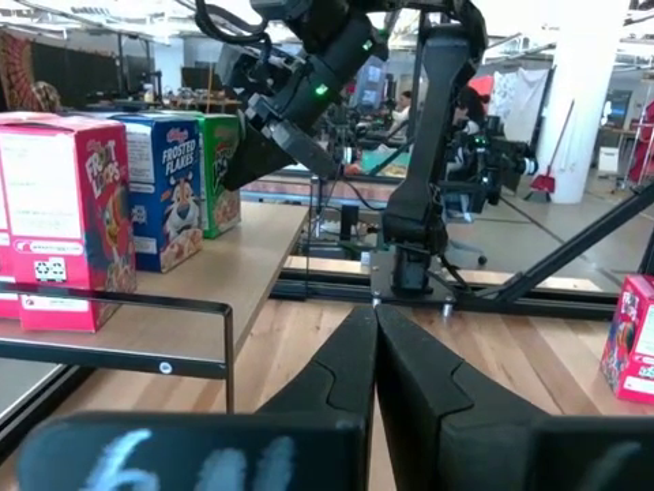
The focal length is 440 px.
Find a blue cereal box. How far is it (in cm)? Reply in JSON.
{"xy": [164, 137], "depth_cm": 34.1}
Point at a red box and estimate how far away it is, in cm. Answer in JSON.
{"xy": [651, 318], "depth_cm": 45.3}
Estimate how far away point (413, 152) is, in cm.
64.2
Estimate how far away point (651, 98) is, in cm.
457.5
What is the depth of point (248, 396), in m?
0.456
